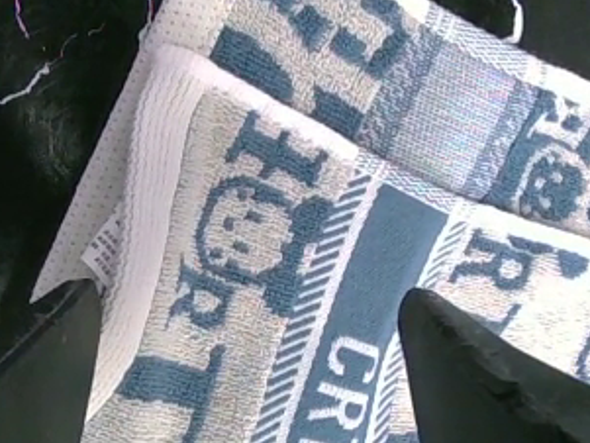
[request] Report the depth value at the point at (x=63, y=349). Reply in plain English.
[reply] By my estimate, the point at (x=63, y=349) is 123 millimetres from the camera.
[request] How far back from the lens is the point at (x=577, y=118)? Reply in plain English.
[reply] The picture puts the point at (x=577, y=118) at a depth of 221 millimetres.
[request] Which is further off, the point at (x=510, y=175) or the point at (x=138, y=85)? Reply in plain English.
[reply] Ranking the point at (x=510, y=175) and the point at (x=138, y=85) by depth, the farther comes out as the point at (x=510, y=175).
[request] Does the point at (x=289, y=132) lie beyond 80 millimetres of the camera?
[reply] yes
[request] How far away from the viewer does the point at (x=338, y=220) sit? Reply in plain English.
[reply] The camera sees the point at (x=338, y=220) at a depth of 190 millimetres.
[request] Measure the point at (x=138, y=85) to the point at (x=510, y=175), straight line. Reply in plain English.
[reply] As the crow flies, the point at (x=138, y=85) to the point at (x=510, y=175) is 107 millimetres.
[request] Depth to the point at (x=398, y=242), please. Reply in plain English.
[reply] The estimated depth of the point at (x=398, y=242) from the camera is 200 millimetres.
